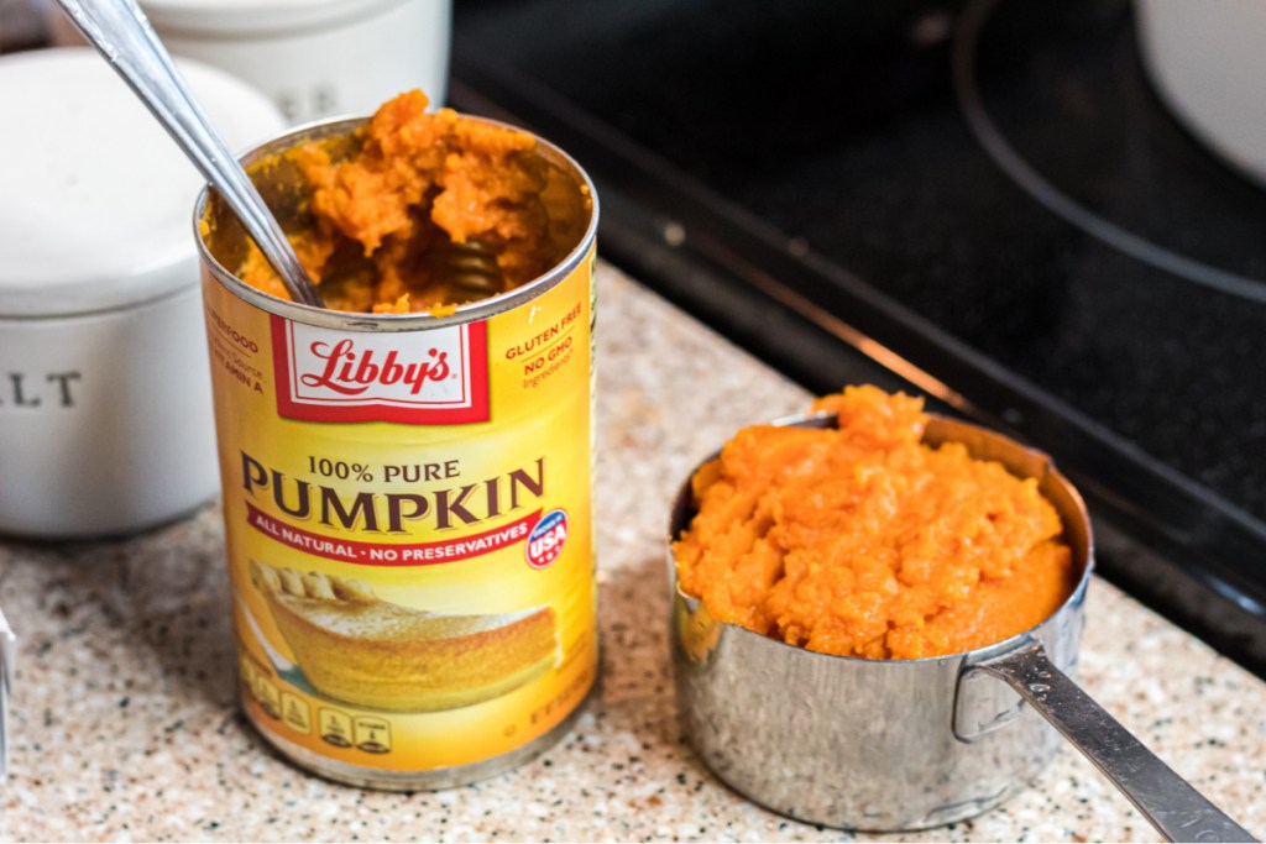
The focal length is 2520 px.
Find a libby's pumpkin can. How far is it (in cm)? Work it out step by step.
Position in the image: (409, 503)
Endpoints: (364, 122), (424, 786)
Size in the image = √((424 - 364)² + (786 - 122)²) = 667 px
Physical size ≈ 13.2 cm
Distance = focal length · physical size / size in the image = 2520 · 13.2 / 667 = 49.9 cm
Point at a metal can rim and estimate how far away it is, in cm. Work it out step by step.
Position in the image: (393, 319)
Endpoints: (200, 247), (591, 244)
Size in the image = √((591 - 200)² + (247 - 244)²) = 391 px
Physical size ≈ 7.3 cm
Distance = focal length · physical size / size in the image = 2520 · 7.3 / 391 = 47.0 cm
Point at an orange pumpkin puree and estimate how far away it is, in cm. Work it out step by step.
Position in the image: (872, 538)
Endpoints: (696, 515), (1068, 561)
Size in the image = √((1068 - 696)² + (561 - 515)²) = 375 px
Physical size ≈ 7.7 cm
Distance = focal length · physical size / size in the image = 2520 · 7.7 / 375 = 51.7 cm
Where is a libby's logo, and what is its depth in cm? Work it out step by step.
Position in the image: (382, 373)
Endpoints: (276, 371), (486, 378)
Size in the image = √((486 - 276)² + (378 - 371)²) = 210 px
Physical size ≈ 4.0 cm
Distance = focal length · physical size / size in the image = 2520 · 4.0 / 210 = 48.0 cm
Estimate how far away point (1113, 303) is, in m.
0.67
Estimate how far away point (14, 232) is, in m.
0.55
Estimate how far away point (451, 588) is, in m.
0.50
